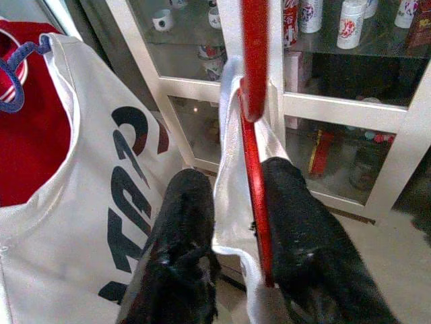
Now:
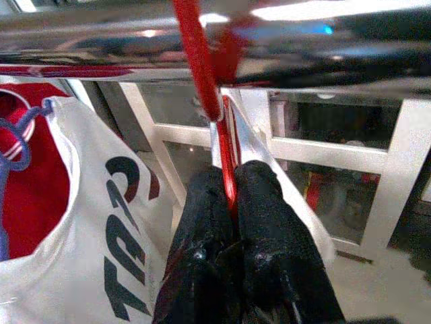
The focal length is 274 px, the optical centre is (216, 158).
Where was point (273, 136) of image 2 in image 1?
[284, 91]
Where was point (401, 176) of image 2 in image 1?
[418, 136]
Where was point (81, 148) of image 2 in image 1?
[84, 94]
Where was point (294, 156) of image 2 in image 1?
[305, 113]
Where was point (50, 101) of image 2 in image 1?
[47, 37]
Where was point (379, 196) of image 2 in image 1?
[391, 157]
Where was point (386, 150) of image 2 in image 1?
[406, 108]
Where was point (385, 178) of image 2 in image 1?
[400, 138]
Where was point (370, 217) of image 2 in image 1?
[379, 178]
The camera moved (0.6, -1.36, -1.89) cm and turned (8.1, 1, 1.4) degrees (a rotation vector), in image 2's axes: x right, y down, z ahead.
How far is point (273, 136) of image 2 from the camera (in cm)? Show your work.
Same point in image 1: (284, 91)
Lens distortion: small
Without the rotation = (284, 91) rotated by (-8.1, -1, -1.4) degrees = (276, 130)
Disparity in y = 130 − 136 = -6 px, too small to triangulate
Estimated depth ≈ 67.2 cm
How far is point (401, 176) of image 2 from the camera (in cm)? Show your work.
Same point in image 1: (418, 136)
Lens distortion: small
Without the rotation = (418, 136) rotated by (-8.1, -1, -1.4) degrees = (410, 170)
Disparity in x = 410 − 401 = 9 px, too small to triangulate
Estimated depth ≈ 58.6 cm
